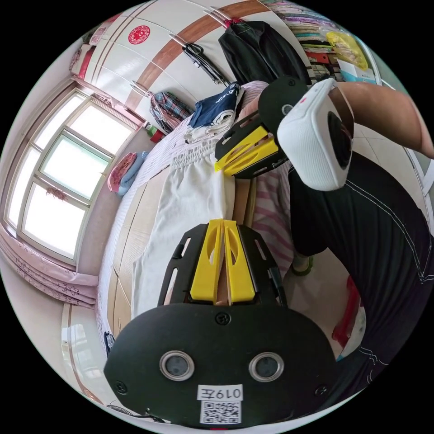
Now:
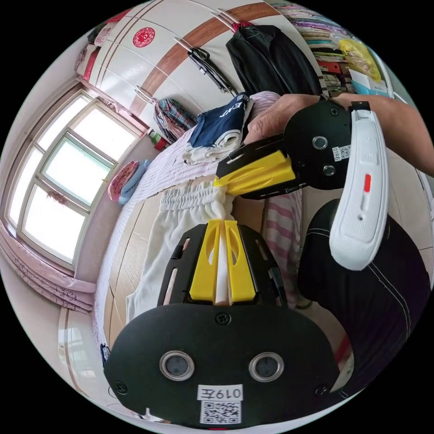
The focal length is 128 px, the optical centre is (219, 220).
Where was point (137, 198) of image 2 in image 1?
[138, 185]
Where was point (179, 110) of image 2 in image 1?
[175, 102]
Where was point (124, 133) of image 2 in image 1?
[120, 127]
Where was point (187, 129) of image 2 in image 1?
[183, 119]
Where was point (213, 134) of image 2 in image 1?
[211, 115]
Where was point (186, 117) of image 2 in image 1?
[182, 108]
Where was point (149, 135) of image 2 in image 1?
[145, 128]
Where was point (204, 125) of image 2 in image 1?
[202, 110]
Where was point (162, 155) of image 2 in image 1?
[160, 144]
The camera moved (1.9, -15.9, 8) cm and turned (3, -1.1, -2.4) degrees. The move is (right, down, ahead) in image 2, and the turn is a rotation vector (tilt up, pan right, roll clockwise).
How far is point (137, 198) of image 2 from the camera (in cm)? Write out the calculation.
Same point in image 1: (138, 185)
Lens distortion: too large to triangulate
Depth ≈ 144.4 cm
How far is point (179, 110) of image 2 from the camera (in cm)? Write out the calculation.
Same point in image 1: (175, 102)
Lens distortion: too large to triangulate
Depth ≈ 166.4 cm
